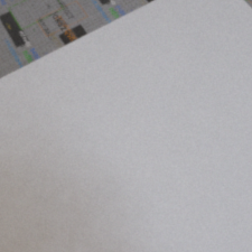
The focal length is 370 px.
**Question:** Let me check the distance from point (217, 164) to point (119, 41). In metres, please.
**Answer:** Roughly 0.15 m in a straight line.

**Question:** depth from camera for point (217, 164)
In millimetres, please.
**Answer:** Around 292 mm.

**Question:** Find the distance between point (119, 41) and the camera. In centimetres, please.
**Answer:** 36 cm from the camera.

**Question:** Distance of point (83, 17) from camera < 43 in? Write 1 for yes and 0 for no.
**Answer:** 0

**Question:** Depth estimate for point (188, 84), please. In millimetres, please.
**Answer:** Roughly 328 mm.

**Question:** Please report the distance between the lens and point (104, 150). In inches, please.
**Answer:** 12 in.

